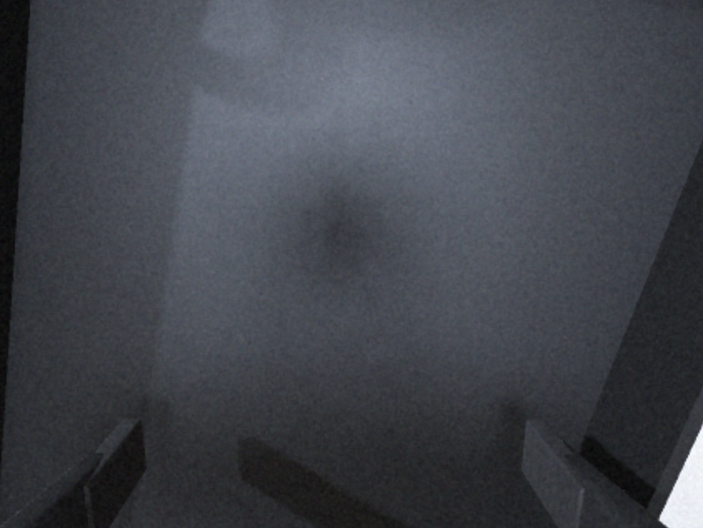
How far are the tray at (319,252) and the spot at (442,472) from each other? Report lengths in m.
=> They're about 0.082 m apart.
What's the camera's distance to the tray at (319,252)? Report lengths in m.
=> Roughly 0.128 m from the viewpoint.
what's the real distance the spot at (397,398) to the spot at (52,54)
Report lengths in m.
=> About 0.137 m, straight-line.
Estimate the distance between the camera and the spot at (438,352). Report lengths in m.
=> Roughly 0.135 m.
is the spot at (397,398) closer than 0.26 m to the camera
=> yep
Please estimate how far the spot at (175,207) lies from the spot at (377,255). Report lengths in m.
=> Around 0.059 m.
